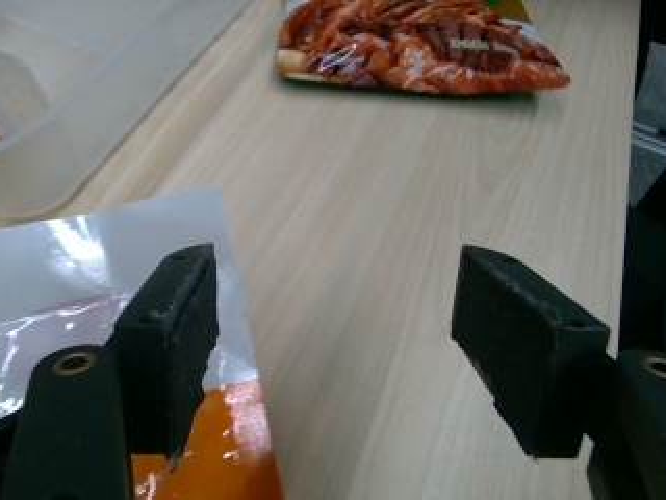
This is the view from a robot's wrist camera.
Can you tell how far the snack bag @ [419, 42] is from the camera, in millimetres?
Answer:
249 millimetres
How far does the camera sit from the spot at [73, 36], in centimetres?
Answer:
24.2 centimetres
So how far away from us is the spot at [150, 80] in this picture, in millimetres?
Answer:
202 millimetres
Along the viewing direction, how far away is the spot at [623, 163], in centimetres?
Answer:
25.4 centimetres
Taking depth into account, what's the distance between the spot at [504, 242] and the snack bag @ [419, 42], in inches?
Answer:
4.7 inches
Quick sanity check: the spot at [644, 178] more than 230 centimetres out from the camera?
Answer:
No
